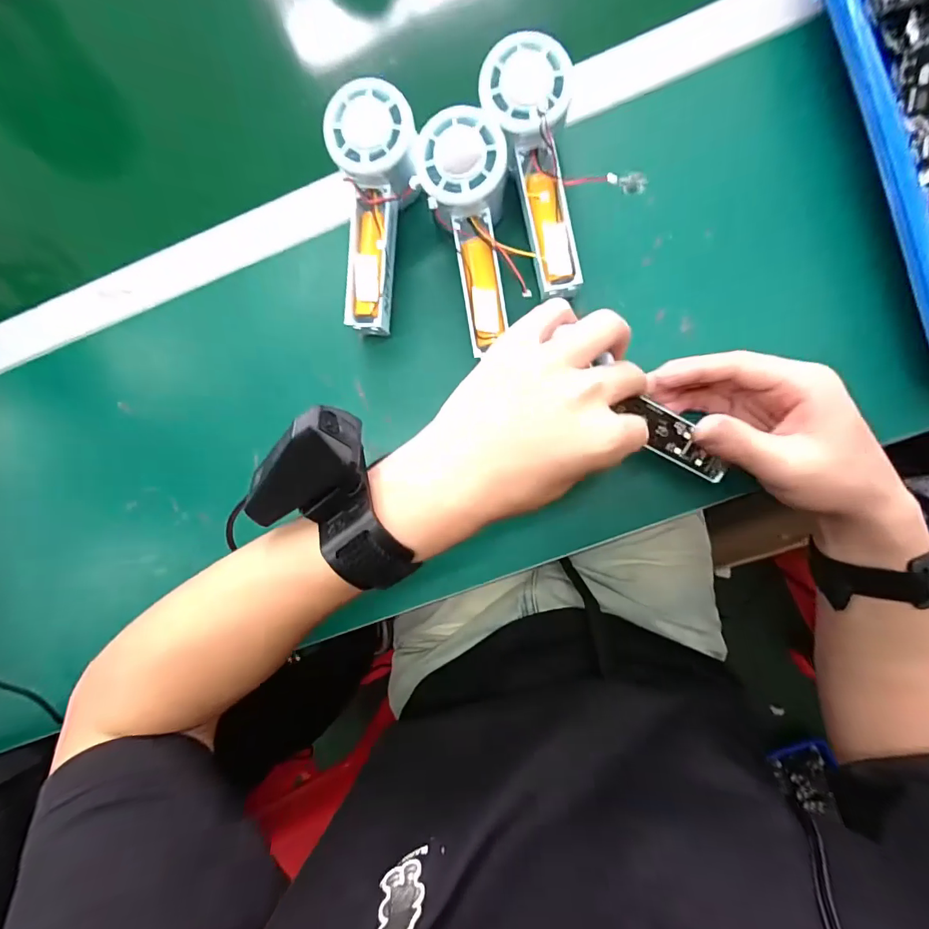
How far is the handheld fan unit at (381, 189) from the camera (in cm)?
31.5
